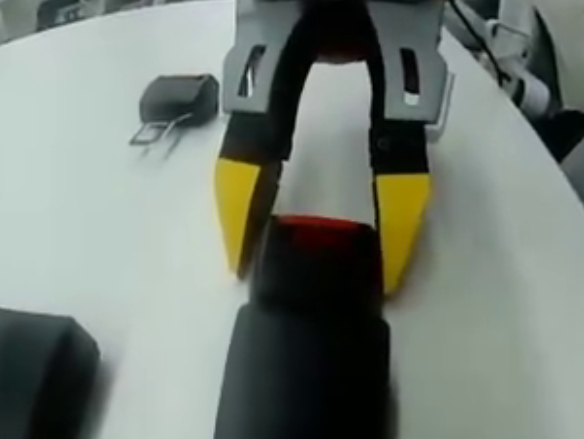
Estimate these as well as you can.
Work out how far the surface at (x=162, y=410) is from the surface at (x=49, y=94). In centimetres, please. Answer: 38.8 cm
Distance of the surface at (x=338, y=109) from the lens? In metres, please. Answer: 0.305 m
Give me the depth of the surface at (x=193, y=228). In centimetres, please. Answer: 20.3 cm
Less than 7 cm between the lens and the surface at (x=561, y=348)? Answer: no
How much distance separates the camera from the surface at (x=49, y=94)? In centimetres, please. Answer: 37.7 cm
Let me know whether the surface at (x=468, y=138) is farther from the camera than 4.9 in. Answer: yes
